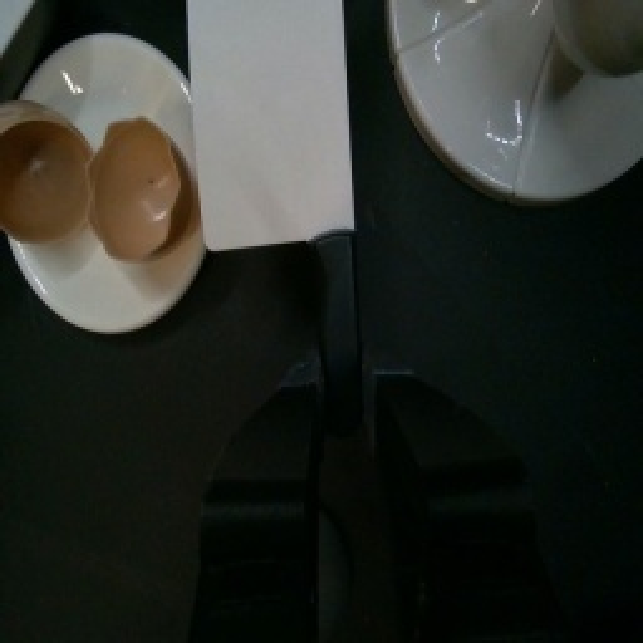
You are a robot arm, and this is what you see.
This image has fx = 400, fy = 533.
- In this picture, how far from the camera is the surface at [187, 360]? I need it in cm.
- 18.8 cm or so.
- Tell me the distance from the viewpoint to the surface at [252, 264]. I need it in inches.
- It's roughly 7.3 in from the lens.
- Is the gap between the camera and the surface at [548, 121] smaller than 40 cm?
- yep
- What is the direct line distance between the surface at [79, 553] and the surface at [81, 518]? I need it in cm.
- I get 1.3 cm.
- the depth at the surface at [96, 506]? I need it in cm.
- Depth: 19.1 cm.
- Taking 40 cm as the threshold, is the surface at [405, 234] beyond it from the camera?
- nope
